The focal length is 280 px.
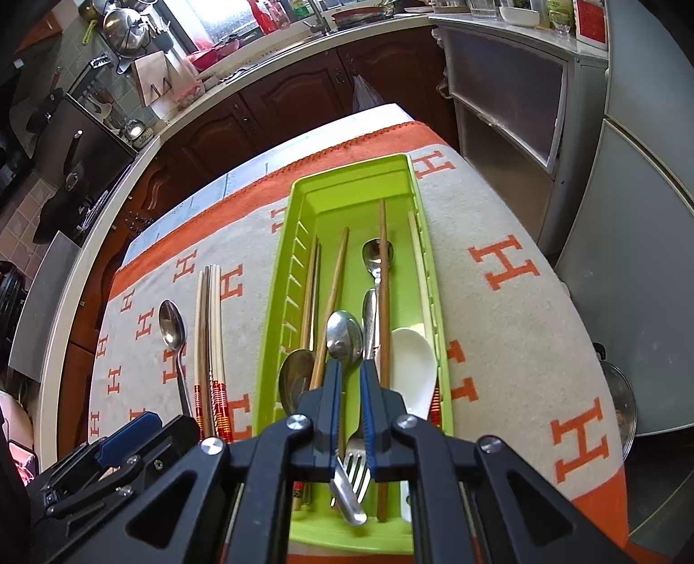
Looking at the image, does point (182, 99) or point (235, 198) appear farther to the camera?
point (182, 99)

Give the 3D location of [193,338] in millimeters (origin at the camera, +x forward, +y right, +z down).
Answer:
(271, -172, 61)

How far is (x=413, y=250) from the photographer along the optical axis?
9.04 inches

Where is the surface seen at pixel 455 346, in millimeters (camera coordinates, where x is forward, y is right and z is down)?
(179, 76, 44)

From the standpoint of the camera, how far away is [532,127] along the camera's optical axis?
0.486m

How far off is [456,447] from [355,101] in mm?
1047

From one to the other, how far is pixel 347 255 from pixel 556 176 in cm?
59.7

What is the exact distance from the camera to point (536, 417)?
0.132 meters

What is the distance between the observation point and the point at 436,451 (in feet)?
0.207

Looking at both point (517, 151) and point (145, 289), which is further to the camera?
point (517, 151)

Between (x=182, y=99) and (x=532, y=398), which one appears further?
(x=182, y=99)

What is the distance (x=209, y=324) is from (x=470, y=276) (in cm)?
25.7

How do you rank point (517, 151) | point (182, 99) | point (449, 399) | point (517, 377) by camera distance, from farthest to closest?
point (182, 99), point (517, 151), point (517, 377), point (449, 399)

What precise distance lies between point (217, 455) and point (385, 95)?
1101 millimetres

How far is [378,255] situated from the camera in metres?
0.224

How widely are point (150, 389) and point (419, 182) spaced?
0.396 metres

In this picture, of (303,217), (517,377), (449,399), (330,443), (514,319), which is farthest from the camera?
(303,217)

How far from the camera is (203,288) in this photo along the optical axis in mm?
303

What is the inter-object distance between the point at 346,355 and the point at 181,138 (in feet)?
3.502

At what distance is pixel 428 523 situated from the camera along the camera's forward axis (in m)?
0.040

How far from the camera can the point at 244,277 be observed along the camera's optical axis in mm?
287

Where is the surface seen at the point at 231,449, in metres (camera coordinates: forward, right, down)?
(0.068, -0.036, 0.051)

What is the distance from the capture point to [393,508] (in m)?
0.131
